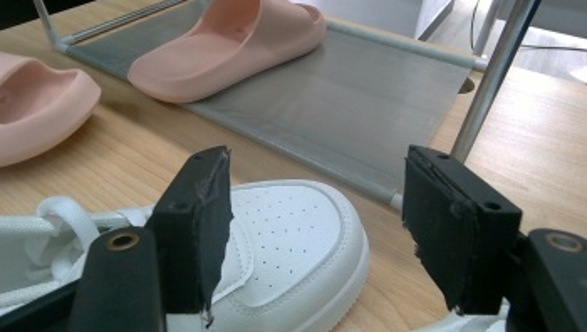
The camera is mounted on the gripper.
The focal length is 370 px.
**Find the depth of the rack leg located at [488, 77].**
18.8 centimeters

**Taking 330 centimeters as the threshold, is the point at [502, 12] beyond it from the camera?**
no

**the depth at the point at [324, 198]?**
20.9 centimeters

